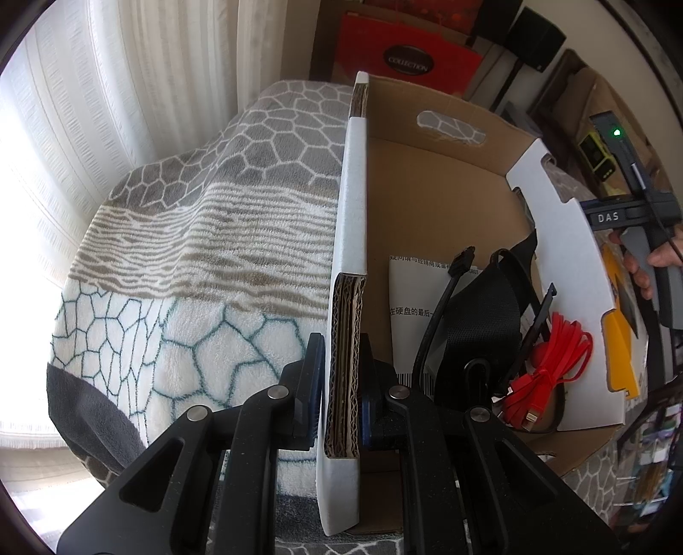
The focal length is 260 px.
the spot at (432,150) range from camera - 217 mm.
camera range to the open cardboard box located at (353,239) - 91 mm.
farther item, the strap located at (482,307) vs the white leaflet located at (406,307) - The white leaflet.
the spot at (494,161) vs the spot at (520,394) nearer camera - The spot at (520,394).
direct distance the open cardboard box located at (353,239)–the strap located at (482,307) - 77 mm.
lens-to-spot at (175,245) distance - 190 mm.
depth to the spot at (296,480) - 105 mm.
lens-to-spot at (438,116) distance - 184 mm.
